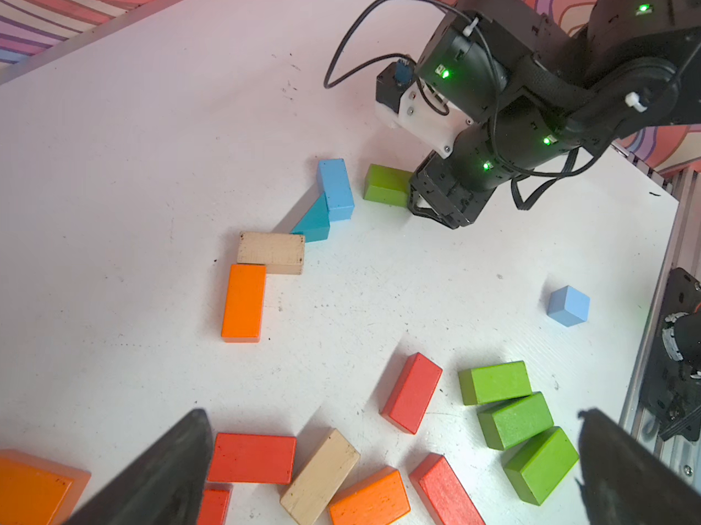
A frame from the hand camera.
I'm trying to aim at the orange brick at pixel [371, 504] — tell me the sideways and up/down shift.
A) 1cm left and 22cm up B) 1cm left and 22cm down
B

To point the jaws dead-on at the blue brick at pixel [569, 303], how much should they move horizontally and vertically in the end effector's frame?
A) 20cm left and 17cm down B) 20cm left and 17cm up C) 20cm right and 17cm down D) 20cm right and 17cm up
C

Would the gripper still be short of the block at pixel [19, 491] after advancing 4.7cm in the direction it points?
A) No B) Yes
B

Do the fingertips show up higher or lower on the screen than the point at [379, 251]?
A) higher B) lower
B

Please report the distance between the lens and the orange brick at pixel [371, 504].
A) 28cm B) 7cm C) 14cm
A

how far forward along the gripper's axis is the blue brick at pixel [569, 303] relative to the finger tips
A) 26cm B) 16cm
A

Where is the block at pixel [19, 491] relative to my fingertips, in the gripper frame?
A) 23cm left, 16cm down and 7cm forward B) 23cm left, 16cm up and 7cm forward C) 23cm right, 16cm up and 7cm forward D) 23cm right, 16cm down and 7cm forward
A

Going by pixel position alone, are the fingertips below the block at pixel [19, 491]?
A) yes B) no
B

